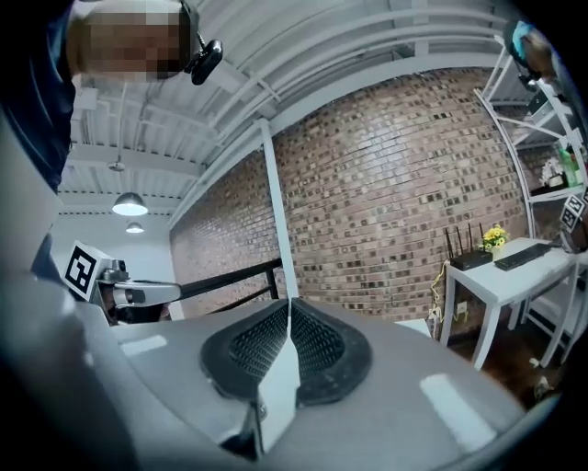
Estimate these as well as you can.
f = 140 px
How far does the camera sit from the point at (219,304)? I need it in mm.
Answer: 2050 millimetres
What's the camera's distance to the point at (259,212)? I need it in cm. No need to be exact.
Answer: 147 centimetres
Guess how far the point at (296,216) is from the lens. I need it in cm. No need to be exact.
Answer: 124 centimetres
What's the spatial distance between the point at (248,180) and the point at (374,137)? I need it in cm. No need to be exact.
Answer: 136 centimetres
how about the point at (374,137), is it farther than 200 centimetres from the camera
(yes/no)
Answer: no
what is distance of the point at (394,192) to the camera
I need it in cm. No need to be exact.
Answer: 82 centimetres
